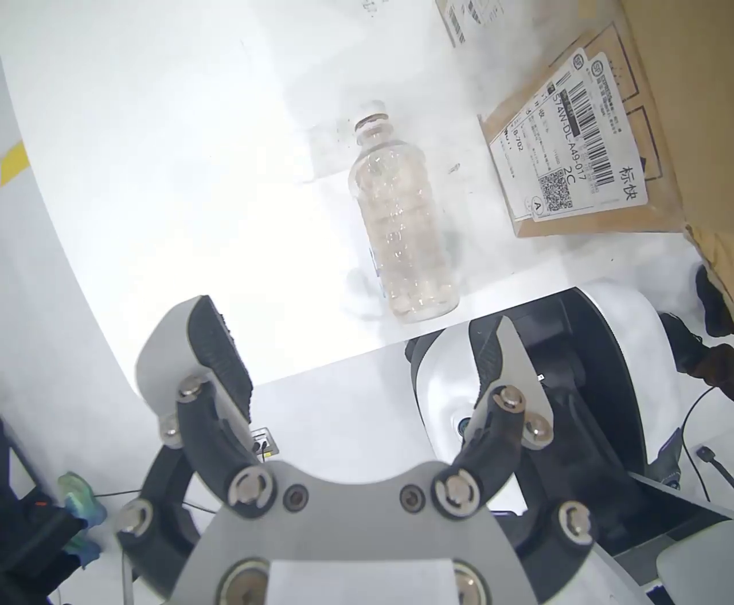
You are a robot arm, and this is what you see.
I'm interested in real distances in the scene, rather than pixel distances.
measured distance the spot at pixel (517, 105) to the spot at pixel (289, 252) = 22.5 centimeters
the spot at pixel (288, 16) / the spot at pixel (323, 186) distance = 15.7 centimeters
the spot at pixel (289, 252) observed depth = 28.1 centimeters
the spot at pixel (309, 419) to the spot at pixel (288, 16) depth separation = 78.3 centimeters
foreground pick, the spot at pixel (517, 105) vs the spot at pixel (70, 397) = The spot at pixel (517, 105)
